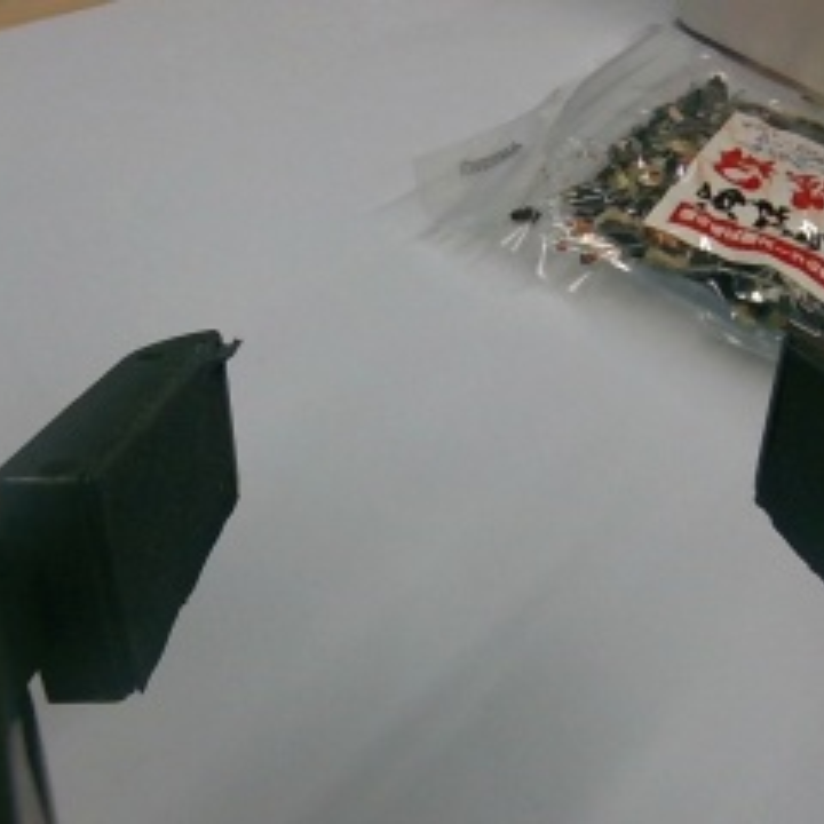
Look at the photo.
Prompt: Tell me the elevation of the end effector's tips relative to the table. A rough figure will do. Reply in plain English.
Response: The tips are 3 in up.

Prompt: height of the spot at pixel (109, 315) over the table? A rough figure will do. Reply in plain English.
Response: Its height is 0 in.

